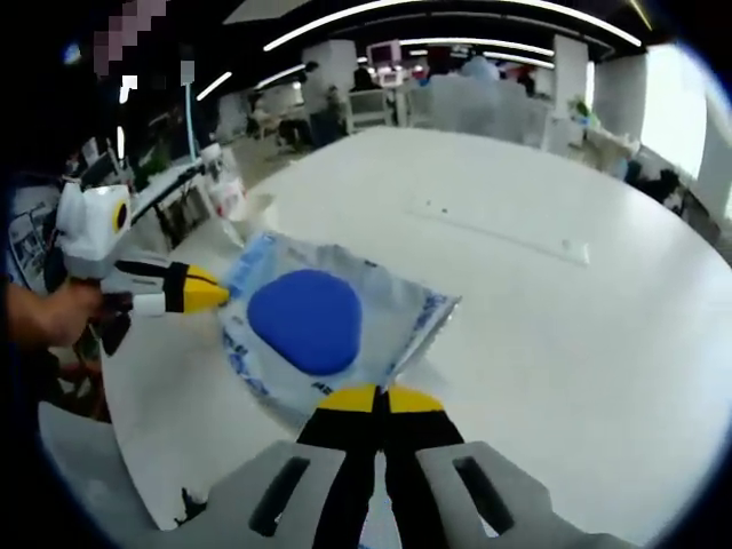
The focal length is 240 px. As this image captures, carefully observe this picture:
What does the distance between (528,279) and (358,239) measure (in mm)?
228

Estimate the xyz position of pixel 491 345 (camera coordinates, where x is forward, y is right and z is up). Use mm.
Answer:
(200, 105, -62)

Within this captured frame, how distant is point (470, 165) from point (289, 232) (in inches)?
16.66

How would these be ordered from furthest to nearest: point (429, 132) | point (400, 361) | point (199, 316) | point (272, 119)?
1. point (272, 119)
2. point (429, 132)
3. point (199, 316)
4. point (400, 361)

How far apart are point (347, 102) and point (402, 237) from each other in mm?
2705

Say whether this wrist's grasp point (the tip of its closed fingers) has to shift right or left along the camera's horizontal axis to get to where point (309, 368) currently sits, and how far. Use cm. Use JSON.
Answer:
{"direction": "left", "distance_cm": 5.3}

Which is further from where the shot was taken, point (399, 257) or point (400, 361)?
point (399, 257)

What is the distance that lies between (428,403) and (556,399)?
160 mm

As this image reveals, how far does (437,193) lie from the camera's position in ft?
1.319

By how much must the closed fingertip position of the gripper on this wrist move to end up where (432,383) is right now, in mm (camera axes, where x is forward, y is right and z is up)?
(58, 35, -33)

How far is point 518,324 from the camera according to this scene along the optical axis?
210 millimetres

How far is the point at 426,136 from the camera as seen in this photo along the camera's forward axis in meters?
0.704

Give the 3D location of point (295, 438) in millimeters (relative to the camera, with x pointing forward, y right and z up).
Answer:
(160, -67, -132)

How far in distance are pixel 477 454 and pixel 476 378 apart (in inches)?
5.69

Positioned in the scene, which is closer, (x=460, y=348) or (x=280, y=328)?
(x=280, y=328)

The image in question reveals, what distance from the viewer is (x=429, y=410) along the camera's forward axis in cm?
8.3

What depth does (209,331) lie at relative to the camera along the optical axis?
24.8 cm

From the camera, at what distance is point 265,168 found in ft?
10.157

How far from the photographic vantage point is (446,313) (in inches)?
5.45

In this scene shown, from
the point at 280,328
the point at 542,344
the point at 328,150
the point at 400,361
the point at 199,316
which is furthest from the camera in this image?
the point at 328,150

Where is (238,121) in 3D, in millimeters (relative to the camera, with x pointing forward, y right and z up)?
(4074, -3219, 3642)

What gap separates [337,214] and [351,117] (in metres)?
2.596

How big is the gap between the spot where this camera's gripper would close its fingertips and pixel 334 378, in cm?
3.8

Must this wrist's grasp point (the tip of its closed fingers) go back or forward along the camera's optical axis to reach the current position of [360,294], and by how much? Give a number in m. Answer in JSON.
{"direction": "forward", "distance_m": 0.043}

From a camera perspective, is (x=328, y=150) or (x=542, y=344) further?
(x=328, y=150)

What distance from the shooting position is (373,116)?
2.247 metres

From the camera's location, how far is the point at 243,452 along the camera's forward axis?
14.9 cm
